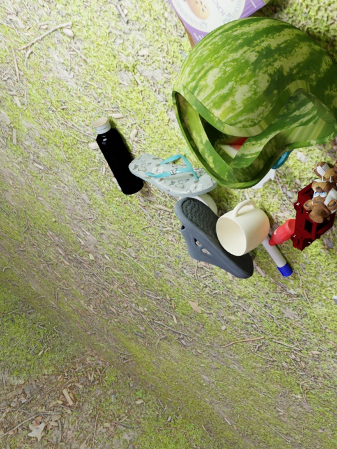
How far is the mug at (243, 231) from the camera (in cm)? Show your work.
Edges: (220, 244), (265, 212)
True size parallel to the image plane ≈ 12.2 cm
Apparent size = √((265 - 220)² + (244 - 212)²) = 55 px
Focal length ≈ 590 px
Distance from the camera = focal length × true size / apparent size = 590 × 12.2 / 55 = 130.9 cm
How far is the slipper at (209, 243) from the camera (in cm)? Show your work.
Edges: (180, 199), (246, 278)
True size parallel to the image plane ≈ 24.1 cm
Apparent size = √((246 - 180)² + (278 - 199)²) = 103 px
Distance from the camera = focal length × true size / apparent size = 590 × 24.1 / 103 = 138.0 cm
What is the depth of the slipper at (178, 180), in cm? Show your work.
Edges: (139, 156), (209, 191)
True size parallel to the image plane ≈ 18.4 cm
Apparent size = √((209 - 139)² + (191 - 156)²) = 78 px
Distance from the camera = focal length × true size / apparent size = 590 × 18.4 / 78 = 139.2 cm
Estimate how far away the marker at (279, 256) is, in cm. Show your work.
Edges: (265, 239), (290, 276)
True size parallel to the image plane ≈ 10.5 cm
Apparent size = √((290 - 265)² + (276 - 239)²) = 45 px
Distance from the camera = focal length × true size / apparent size = 590 × 10.5 / 45 = 137.7 cm
